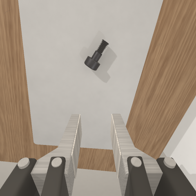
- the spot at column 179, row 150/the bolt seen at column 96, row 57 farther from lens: The spot at column 179, row 150.
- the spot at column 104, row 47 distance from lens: 28.9 centimeters.
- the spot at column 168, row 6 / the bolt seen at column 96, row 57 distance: 20.5 centimeters.
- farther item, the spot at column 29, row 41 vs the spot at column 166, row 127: The spot at column 166, row 127.
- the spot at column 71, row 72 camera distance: 33.4 centimeters.
